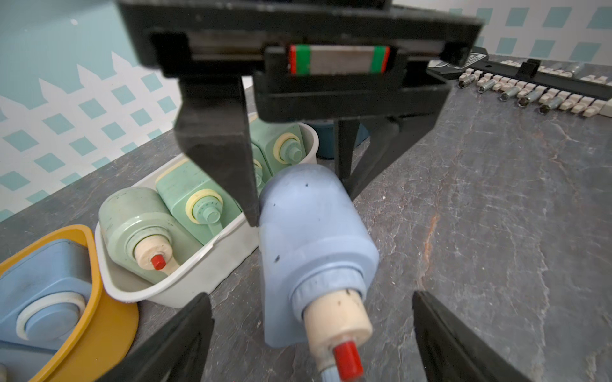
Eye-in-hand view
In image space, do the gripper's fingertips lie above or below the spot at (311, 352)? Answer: Above
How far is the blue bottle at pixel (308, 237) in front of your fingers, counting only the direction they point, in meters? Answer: 0.005 m
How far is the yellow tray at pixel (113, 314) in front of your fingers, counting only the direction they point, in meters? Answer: 0.054 m
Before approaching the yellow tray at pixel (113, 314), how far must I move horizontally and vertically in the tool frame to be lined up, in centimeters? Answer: 16.7 cm left, 8.6 cm down
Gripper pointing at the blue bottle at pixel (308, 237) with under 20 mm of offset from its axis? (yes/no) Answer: No
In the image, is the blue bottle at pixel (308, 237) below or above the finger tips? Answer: Above
